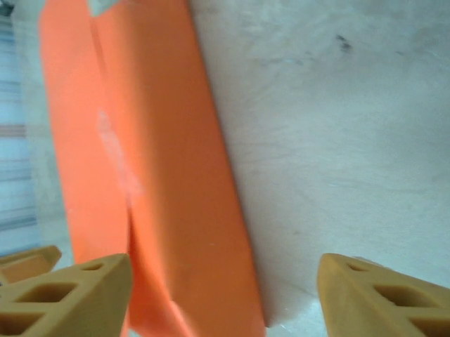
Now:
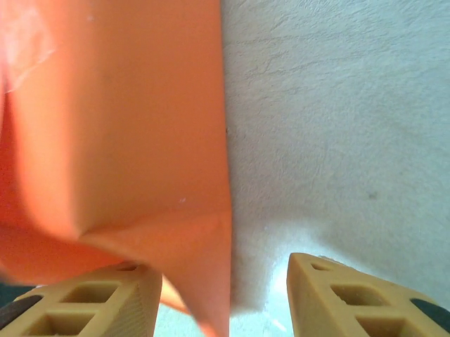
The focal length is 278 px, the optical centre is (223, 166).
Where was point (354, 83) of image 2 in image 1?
[282, 170]
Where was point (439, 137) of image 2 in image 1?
[321, 202]
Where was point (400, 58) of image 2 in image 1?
[300, 159]
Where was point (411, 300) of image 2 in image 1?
on the gripper
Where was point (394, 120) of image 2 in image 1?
[301, 191]
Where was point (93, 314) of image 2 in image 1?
on the gripper
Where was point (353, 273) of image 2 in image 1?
on the gripper
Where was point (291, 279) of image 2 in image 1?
on the gripper
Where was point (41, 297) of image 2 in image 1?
on the gripper
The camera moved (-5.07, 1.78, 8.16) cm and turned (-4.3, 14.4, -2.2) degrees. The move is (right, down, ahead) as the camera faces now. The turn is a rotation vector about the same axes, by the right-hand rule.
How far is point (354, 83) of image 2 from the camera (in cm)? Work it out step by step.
Same point in image 1: (282, 170)
Lens distortion: small
Without the rotation = (282, 170) rotated by (4.3, -14.4, 2.2) degrees = (211, 150)
Parallax in x = 211 - 354 = -143 px
Pixels from centre = 211 - 223 = -12 px
Depth = (focal length * move right - pixels from centre * move ahead) / parallax = (278 * (-5.07) - (-12) * 8.16) / (-143) = (-1409.46 - (-97.92)) / (-143) = -1311.54 / (-143) = 9.2 cm
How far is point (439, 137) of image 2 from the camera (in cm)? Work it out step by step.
Same point in image 1: (321, 202)
Lens distortion: small
Without the rotation = (321, 202) rotated by (4.3, -14.4, 2.2) degrees = (246, 182)
Parallax in x = 246 - 439 = -193 px
Pixels from centre = 246 - 223 = 23 px
Depth = (focal length * move right - pixels from centre * move ahead) / parallax = (278 * (-5.07) - 23 * 8.16) / (-193) = (-1409.46 - 187.68) / (-193) = -1597.14 / (-193) = 8.3 cm
